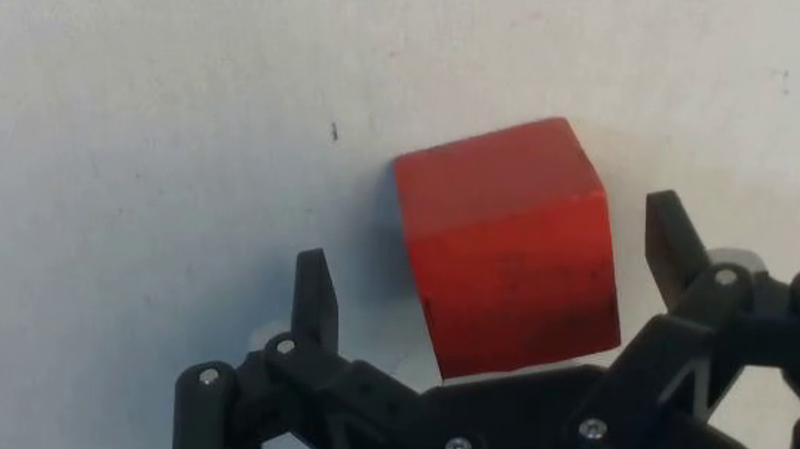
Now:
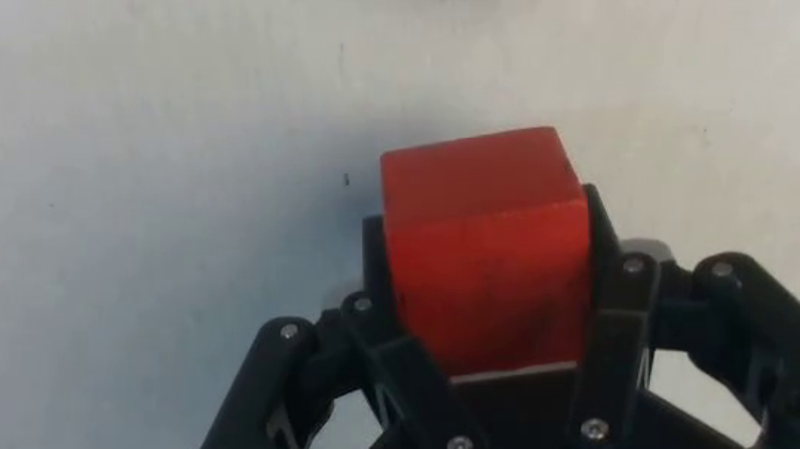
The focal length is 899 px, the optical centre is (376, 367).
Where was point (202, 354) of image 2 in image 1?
[157, 352]
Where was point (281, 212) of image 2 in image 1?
[253, 175]
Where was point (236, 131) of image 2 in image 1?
[194, 68]
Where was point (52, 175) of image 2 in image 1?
out of view
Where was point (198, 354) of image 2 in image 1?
[151, 352]
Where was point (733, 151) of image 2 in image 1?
out of view
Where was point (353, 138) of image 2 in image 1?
[345, 79]
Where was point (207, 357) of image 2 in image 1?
[162, 356]
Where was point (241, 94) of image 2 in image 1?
[199, 18]
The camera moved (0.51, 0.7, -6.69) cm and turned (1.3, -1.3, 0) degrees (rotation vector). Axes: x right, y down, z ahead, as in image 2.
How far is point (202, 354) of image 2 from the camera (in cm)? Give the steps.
Same point in image 1: (157, 352)
Lens distortion: small
Corrected for the turn = (157, 352) rotated by (-1.3, 1.3, 0) degrees = (179, 372)
Parallax in x = 179 − 202 = -23 px
Pixels from centre = 179 − 376 = -197 px
Depth = (focal length × move right − pixels from centre × move ahead) / parallax = (899 × 0.51 − (-197) × (-6.69)) / (-23) = (458.49 − 1317.93) / (-23) = -859.44 / (-23) = 37.4 cm
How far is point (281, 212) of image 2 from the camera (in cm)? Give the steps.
Same point in image 1: (253, 175)
Lens distortion: small
Corrected for the turn = (253, 175) rotated by (-1.3, 1.3, 0) degrees = (274, 197)
Parallax in y = 197 − 212 = -15 px
Pixels from centre = 197 − 367 = -170 px
Depth = (focal length × move down − pixels from centre × move ahead) / parallax = (899 × 0.7 − (-170) × (-6.69)) / (-15) = (629.3 − 1137.3) / (-15) = -508 / (-15) = 33.9 cm
